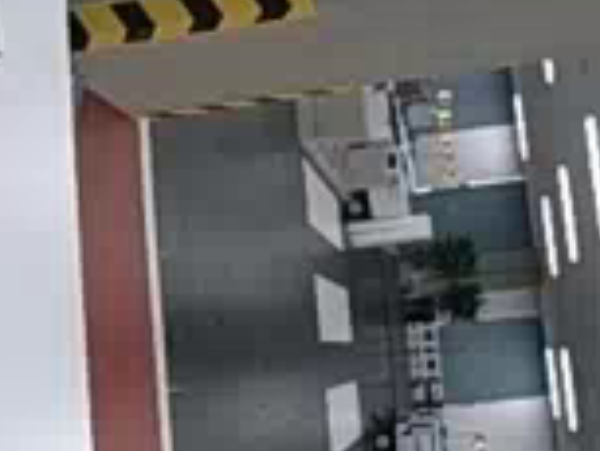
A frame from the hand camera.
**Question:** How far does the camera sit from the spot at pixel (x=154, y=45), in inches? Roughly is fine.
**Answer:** 97 inches

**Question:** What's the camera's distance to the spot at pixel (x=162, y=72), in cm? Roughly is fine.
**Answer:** 268 centimetres

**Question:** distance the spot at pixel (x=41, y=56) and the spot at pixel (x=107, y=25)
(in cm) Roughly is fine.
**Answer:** 181 centimetres

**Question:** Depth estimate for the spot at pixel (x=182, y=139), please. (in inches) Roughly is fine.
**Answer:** 155 inches

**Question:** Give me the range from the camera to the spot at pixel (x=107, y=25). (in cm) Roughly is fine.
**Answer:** 237 centimetres

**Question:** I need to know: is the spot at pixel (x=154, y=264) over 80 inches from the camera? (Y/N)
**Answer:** Y

